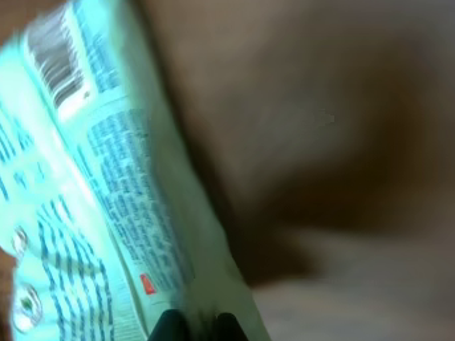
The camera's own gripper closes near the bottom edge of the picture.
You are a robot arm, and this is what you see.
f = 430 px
How far is the fingertip position from the packet at pixel (53, 138)? Roughly is fine. Use a full sentence. -> Measured from the fingertips, the packet at pixel (53, 138) is 7 cm away.
Estimate the sideways and vertical offset of the barcode at pixel (51, 45) from the gripper's line of sight. Roughly is fine. Use a full sentence. -> The in-plane displacement between the gripper axis and the barcode at pixel (51, 45) amounts to 4 cm left and 6 cm up.
What's the range from the camera to the barcode at pixel (51, 45)? Roughly is fine. Use a full sentence. -> The barcode at pixel (51, 45) has a depth from the camera of 11 cm.
